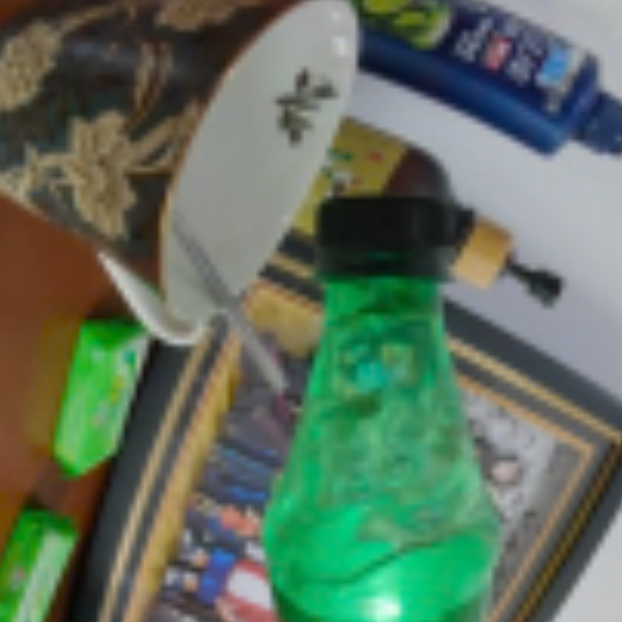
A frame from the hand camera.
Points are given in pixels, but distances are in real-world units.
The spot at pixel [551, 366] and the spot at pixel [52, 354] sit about 301 mm from each other.
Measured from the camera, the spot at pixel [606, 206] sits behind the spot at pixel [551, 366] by 74 mm.
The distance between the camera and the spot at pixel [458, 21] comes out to 251 mm.
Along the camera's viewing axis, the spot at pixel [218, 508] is 355 mm out.
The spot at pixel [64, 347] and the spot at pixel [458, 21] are 258 mm apart.
